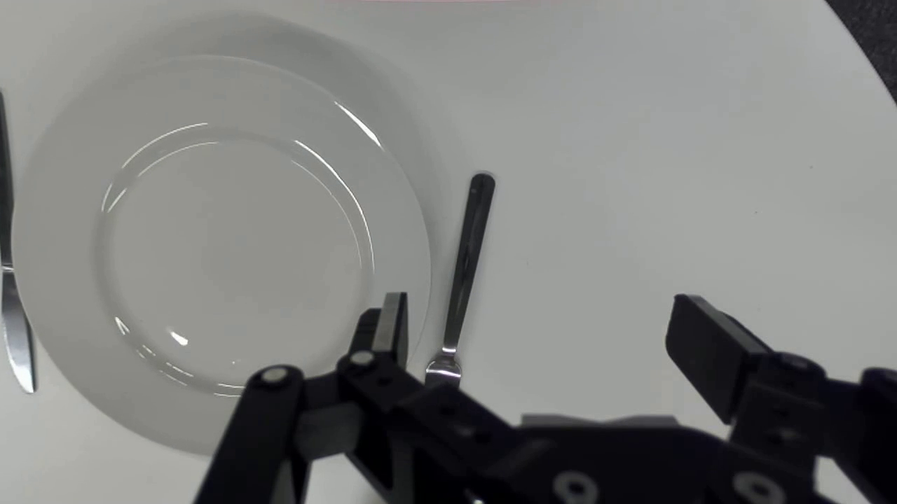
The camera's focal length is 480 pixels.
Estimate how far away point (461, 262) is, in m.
0.32
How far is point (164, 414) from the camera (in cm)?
32.8
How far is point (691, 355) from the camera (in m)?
0.15
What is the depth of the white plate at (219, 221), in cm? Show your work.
Actual span ≈ 25.6 cm
Edges: (41, 340), (367, 126)
Span in pixels = √((367 − 41)² + (340 − 126)²) = 390 px
Depth = focal length × actual span ÷ span in pixels = 480 × 25.6 ÷ 390 = 31.5 cm
